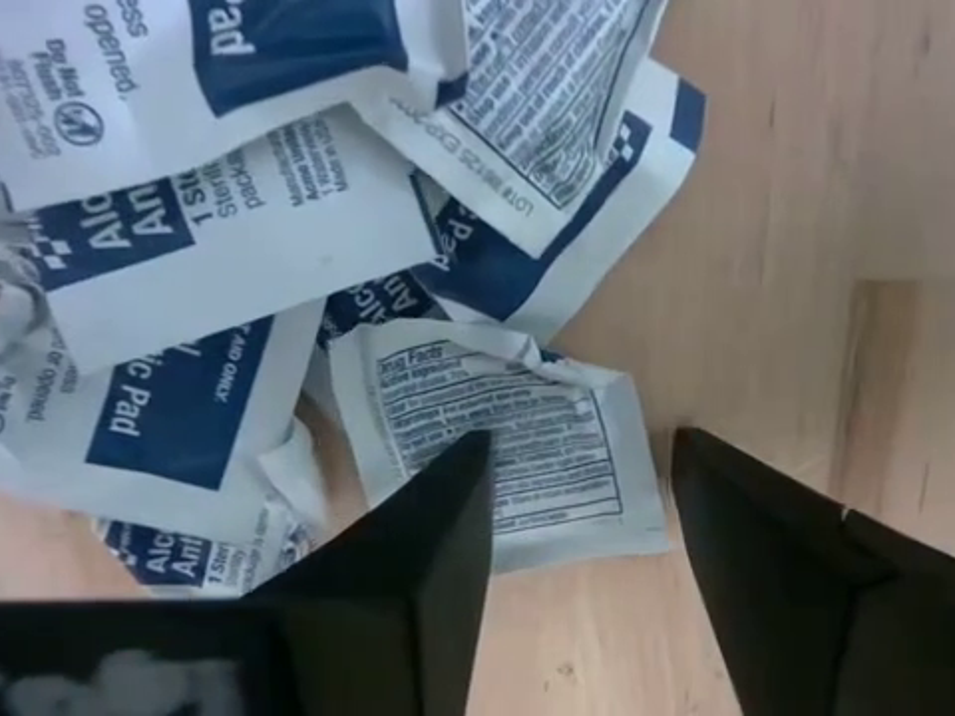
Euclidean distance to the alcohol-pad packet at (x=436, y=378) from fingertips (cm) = 3.3
